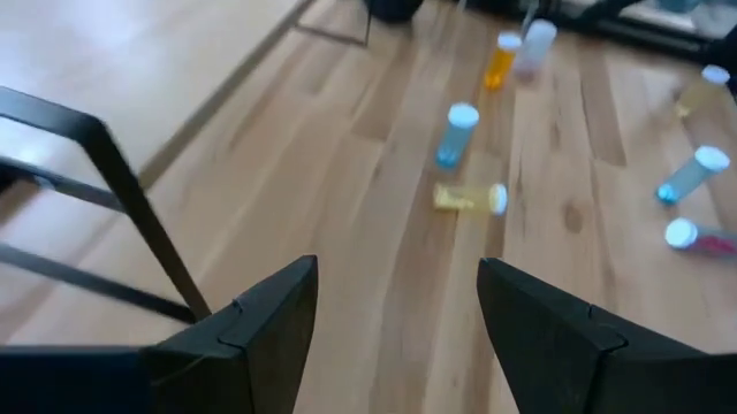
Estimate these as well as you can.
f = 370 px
[request] Would taping a card over the left half of the image leave the yellow bottle at <508, 40> mostly uncovered? Answer in JSON.
[reply] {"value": "yes"}
[request] Using the usual image convention with the origin at the top-left corner, which has a greater row index: the white cap at <682, 231> or the blue bottle at <462, 114>? Answer in JSON.
[reply] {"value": "the white cap"}
[request] In image coordinates where x increases rightward, what sign, negative or positive, does the horizontal displacement from the white cap at <682, 231> to the yellow bottle at <508, 40> have? Answer in JSON.
[reply] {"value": "negative"}
[request] For the white cap at <682, 231> to have a smaller x coordinate than the blue bottle at <462, 114>, which way must the x-axis increase across the image: left or right? Answer in JSON.
[reply] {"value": "left"}
